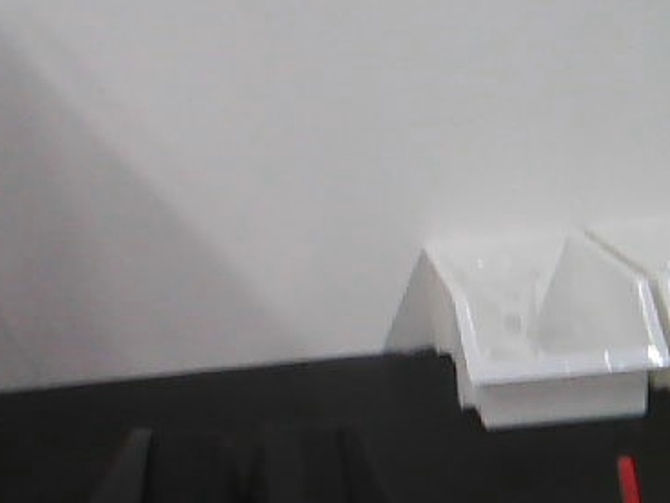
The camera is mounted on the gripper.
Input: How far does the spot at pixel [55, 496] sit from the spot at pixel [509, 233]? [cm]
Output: 50.7
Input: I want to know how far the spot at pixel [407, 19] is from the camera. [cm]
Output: 87.2
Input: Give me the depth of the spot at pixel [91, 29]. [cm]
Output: 85.7
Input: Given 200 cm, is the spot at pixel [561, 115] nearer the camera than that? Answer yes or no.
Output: Yes.
